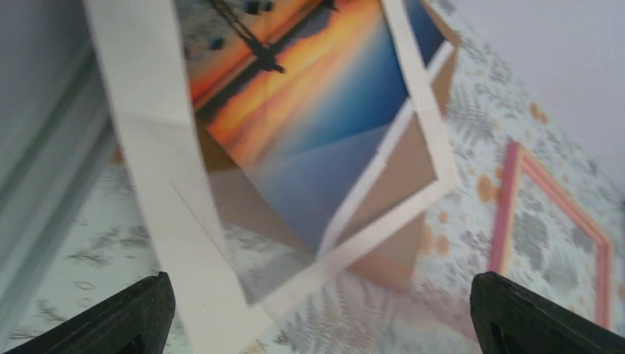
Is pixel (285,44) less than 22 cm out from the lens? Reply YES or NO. NO
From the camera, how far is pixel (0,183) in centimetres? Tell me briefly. The depth of pixel (0,183) is 20.2 cm.
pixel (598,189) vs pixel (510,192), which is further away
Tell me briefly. Checking pixel (598,189) against pixel (510,192), the farther from the camera turns out to be pixel (598,189).
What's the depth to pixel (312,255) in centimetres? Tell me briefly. Seen from the camera, pixel (312,255) lies at a depth of 31.7 cm.
